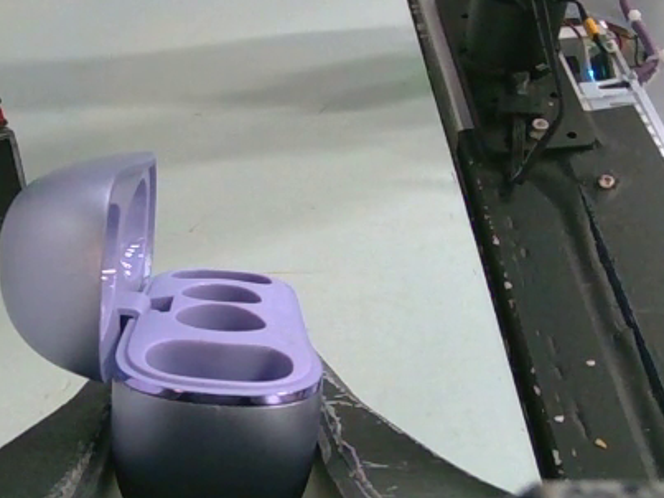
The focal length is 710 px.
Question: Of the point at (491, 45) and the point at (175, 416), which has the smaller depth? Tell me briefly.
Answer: Should be the point at (175, 416).

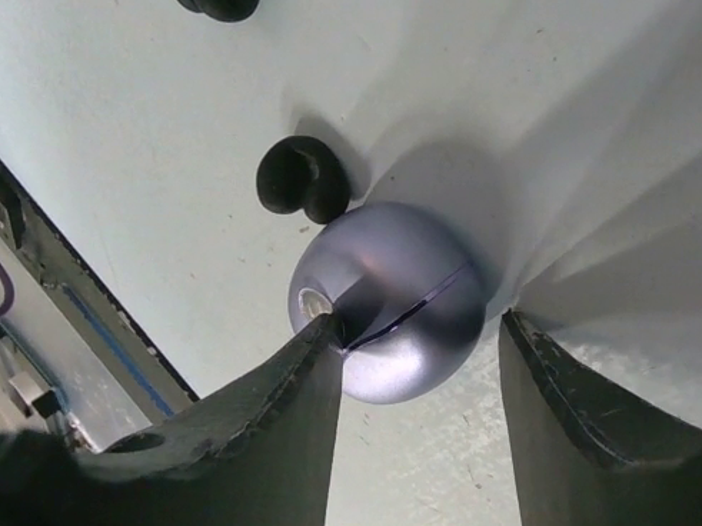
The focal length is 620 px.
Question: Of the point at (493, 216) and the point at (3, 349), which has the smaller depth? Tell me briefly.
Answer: Should be the point at (493, 216).

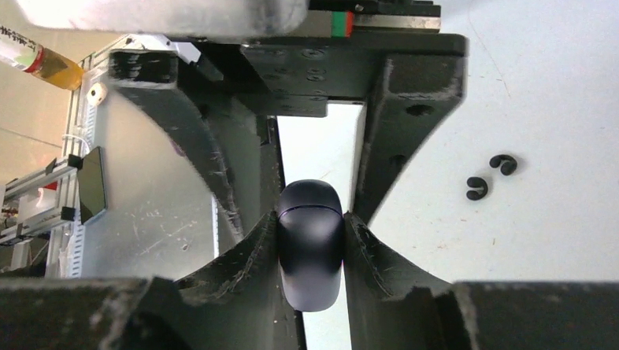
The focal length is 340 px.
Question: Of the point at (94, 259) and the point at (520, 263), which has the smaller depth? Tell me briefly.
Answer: Should be the point at (520, 263).

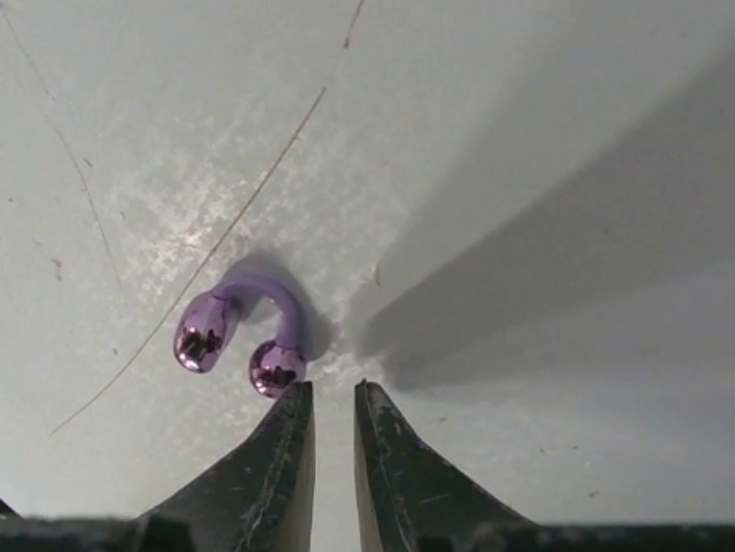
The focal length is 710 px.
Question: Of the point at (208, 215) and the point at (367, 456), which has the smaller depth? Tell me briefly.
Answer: Should be the point at (367, 456).

